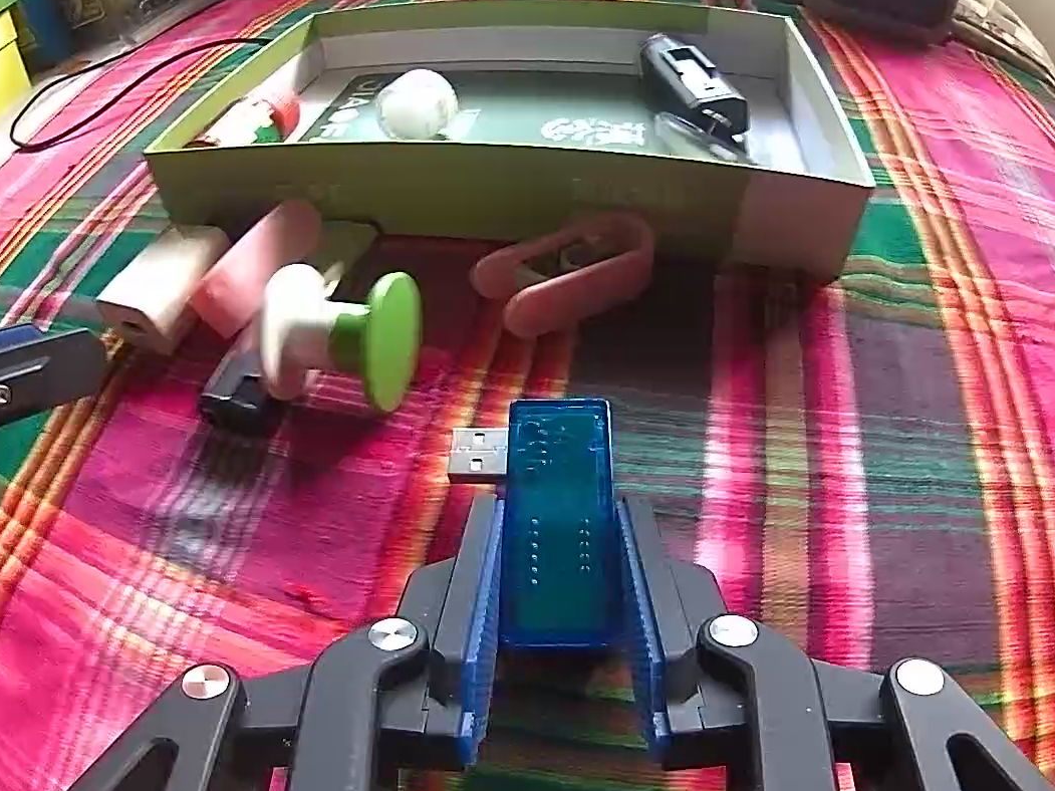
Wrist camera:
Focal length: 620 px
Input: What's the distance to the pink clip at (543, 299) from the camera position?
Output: 15cm.
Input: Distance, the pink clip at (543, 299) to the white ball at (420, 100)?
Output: 11cm.
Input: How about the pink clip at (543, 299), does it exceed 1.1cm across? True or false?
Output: True.
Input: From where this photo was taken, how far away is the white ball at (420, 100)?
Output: 21cm.
